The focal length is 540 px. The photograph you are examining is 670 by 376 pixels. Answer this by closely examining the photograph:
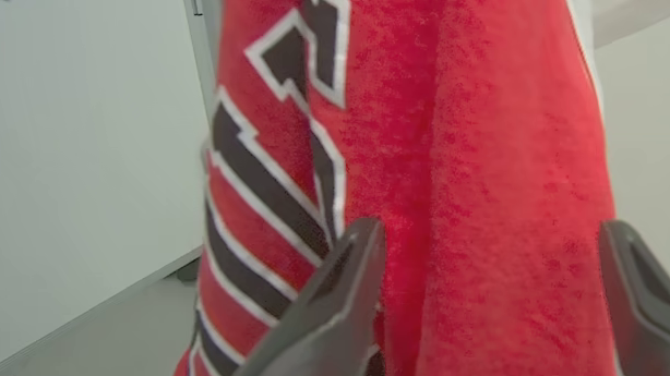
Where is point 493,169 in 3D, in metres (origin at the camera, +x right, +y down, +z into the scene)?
(0.032, -0.004, 0.106)

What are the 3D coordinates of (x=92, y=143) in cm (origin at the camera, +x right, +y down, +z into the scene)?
(-29.4, -5.5, 75.5)

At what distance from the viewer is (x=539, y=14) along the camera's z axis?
0.339 ft

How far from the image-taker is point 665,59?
531 mm

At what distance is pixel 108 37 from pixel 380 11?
27.32 inches

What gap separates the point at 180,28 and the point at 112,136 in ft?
0.559

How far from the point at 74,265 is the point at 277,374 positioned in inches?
30.64

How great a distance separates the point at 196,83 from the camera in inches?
33.29

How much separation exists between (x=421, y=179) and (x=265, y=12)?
5.0 centimetres

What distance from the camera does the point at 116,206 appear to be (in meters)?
0.803

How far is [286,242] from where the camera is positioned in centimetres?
13.3

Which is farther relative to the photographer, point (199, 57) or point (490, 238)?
point (199, 57)

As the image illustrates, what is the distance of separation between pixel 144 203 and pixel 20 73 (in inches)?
9.15

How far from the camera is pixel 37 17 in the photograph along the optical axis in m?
0.668

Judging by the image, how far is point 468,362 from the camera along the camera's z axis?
109mm

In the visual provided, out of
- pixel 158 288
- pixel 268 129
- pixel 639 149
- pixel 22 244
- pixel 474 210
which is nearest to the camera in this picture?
pixel 474 210

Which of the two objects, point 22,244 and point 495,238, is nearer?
point 495,238

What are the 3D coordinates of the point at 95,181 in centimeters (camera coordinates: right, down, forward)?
(-29.8, -0.8, 77.3)

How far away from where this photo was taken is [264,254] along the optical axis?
0.442 ft

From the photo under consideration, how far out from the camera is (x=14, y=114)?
2.231ft

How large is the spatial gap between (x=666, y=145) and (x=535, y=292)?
0.576m

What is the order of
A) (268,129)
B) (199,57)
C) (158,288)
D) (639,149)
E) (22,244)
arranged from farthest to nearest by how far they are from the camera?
(158,288), (199,57), (22,244), (639,149), (268,129)

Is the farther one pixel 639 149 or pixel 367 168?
pixel 639 149
